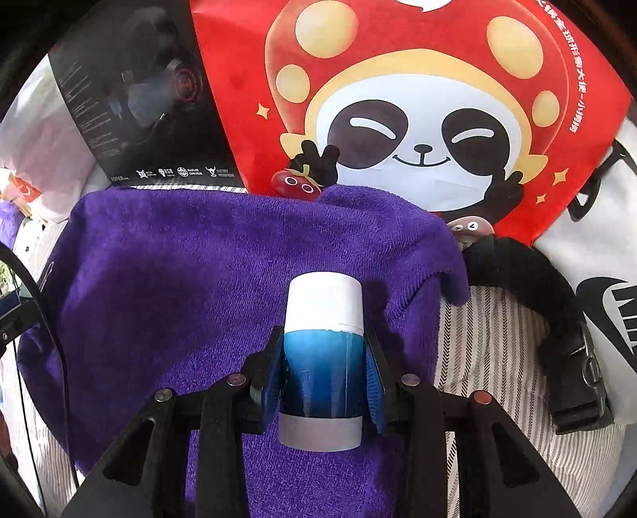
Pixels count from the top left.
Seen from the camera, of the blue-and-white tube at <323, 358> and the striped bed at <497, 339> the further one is the striped bed.
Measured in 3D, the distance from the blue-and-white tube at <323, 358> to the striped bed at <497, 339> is 11.9cm.
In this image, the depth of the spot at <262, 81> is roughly 9.0cm.
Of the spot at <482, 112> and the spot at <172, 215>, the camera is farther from the spot at <172, 215>.
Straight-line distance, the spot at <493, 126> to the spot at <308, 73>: 8.8cm.
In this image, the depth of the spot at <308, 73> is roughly 8.3cm.
